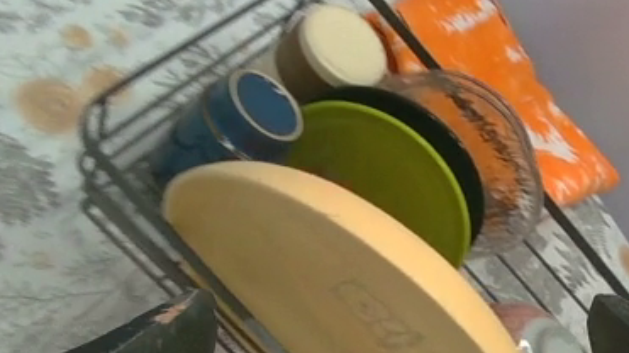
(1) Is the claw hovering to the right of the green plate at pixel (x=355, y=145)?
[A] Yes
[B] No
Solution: A
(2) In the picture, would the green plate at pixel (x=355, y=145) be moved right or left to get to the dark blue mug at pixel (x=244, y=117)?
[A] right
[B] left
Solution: B
